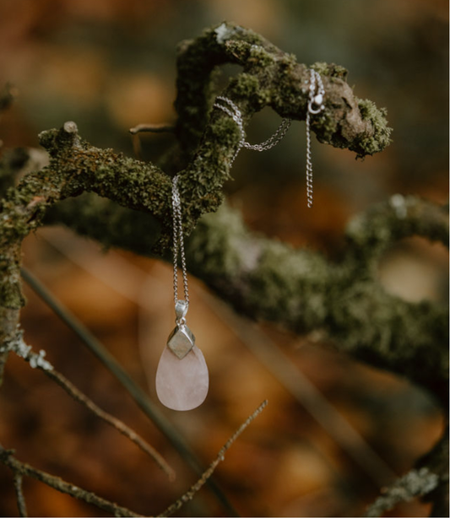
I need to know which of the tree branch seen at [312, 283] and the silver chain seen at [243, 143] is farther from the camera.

the tree branch

